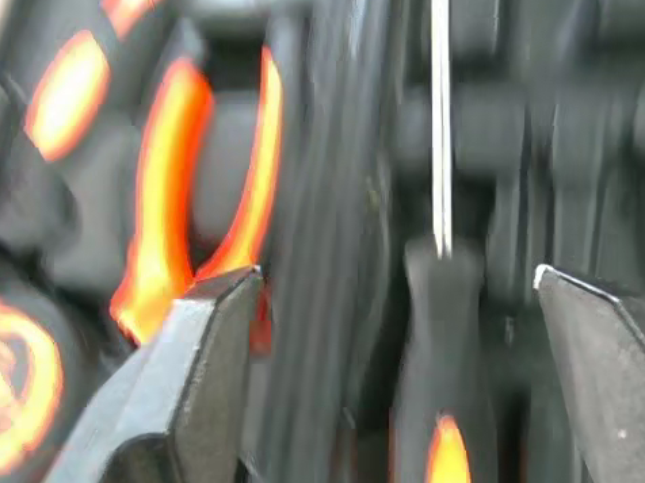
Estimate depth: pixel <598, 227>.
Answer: 4.6 in.
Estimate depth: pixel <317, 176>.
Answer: 5.5 in.
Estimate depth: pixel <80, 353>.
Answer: 6.0 in.
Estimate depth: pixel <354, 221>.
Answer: 5.2 in.
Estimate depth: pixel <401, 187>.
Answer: 5.5 in.
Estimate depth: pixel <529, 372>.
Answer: 4.6 in.
